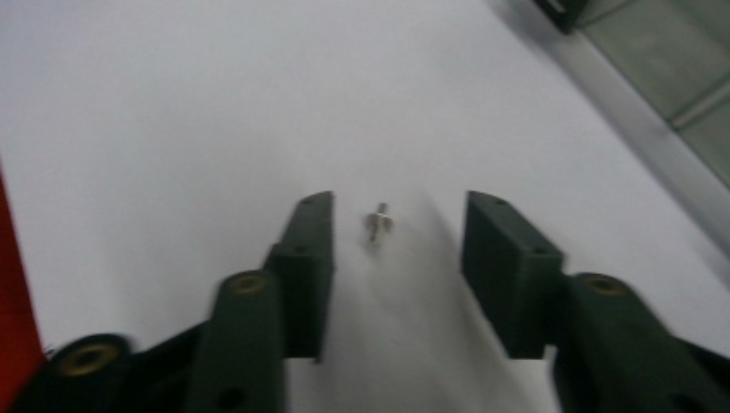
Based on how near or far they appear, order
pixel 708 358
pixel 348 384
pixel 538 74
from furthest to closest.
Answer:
1. pixel 538 74
2. pixel 348 384
3. pixel 708 358

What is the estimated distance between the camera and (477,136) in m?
0.131

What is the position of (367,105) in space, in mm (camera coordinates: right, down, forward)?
(1, -37, 140)

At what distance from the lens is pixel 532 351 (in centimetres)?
7.6

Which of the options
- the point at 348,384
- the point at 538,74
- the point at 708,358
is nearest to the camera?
the point at 708,358

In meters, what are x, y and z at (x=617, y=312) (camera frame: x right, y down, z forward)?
(0.041, 0.017, 0.061)

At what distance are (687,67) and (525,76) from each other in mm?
45

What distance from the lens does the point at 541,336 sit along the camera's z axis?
75 mm

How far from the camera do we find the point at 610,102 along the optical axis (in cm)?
12.9

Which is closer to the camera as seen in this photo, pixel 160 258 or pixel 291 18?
pixel 160 258

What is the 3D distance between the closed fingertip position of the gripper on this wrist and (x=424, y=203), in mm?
20

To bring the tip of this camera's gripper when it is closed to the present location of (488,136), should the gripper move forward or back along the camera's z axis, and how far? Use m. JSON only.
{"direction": "forward", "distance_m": 0.018}

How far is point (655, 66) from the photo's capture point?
0.117m

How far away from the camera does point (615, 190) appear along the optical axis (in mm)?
121

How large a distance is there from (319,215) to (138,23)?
14.3 cm

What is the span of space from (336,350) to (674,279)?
10.5 cm

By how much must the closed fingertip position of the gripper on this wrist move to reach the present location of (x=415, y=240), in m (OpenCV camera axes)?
(0.008, 0.005, 0.012)

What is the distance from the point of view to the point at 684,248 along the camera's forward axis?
11.4cm

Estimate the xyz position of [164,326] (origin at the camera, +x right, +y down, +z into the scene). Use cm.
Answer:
(-6.8, 4.1, 12.6)

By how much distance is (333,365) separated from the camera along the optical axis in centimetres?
11.6

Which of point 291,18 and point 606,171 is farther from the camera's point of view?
point 291,18

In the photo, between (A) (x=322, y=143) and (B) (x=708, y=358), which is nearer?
(B) (x=708, y=358)

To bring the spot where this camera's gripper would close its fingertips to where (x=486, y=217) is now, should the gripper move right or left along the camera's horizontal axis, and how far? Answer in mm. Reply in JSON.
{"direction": "right", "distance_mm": 19}

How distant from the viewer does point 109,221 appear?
5.47 inches

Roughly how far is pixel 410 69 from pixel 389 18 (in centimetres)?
2.6

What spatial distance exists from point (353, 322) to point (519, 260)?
0.064 m

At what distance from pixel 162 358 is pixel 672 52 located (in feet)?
0.529
